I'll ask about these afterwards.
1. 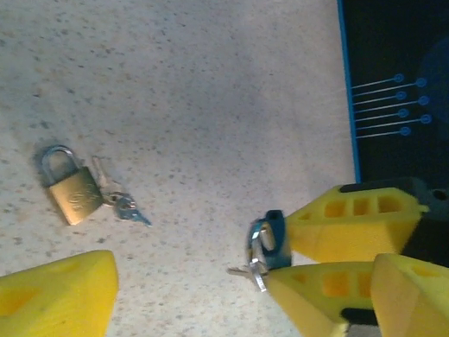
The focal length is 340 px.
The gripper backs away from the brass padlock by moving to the right.
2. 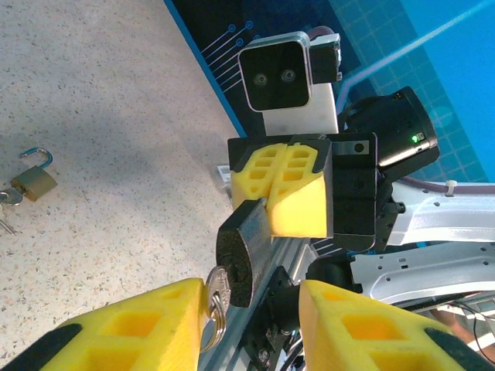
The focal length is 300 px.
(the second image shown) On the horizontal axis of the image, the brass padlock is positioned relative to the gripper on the left.
